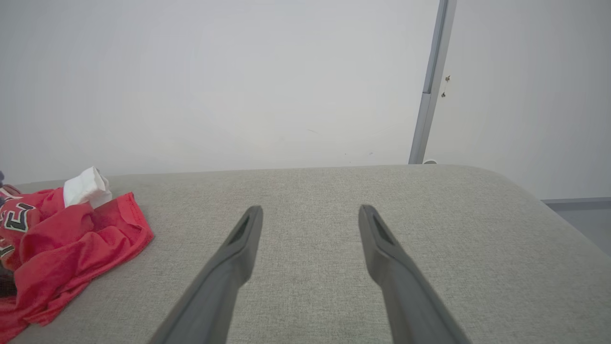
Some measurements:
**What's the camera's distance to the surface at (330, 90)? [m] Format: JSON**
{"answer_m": 0.538}

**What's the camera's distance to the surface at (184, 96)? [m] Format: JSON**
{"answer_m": 0.538}

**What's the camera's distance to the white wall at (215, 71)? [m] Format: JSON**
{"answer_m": 0.514}

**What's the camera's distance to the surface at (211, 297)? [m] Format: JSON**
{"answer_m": 0.067}

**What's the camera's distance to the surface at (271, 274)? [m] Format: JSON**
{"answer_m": 0.232}

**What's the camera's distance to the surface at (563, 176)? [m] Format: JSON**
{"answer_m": 0.678}

